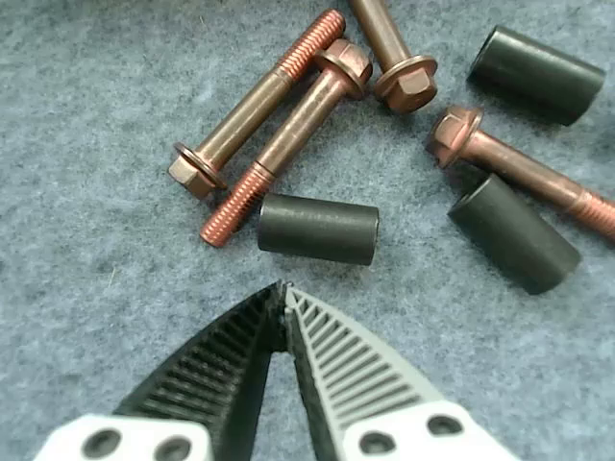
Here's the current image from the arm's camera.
- the surface at (326, 67) camera depth: 13.4 centimeters
- the surface at (300, 66) distance to camera: 13.6 centimeters
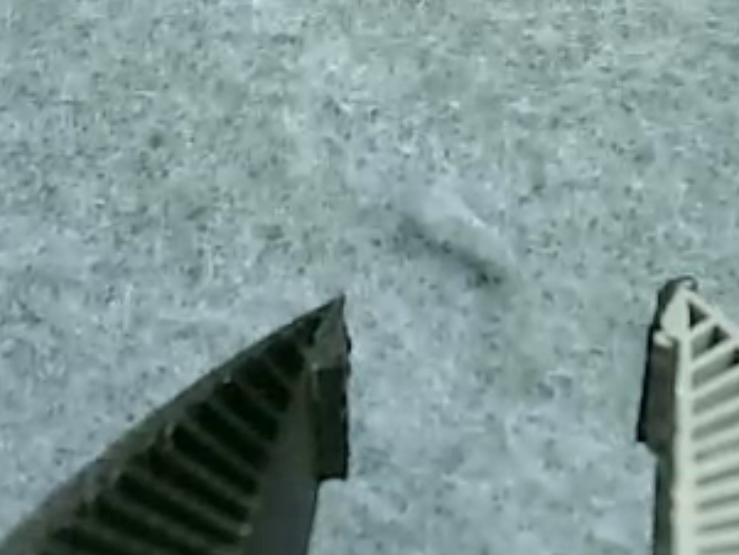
- the surface at (222, 394) camera depth: 11.5 centimeters
- the surface at (406, 391) distance to camera: 15.8 centimeters
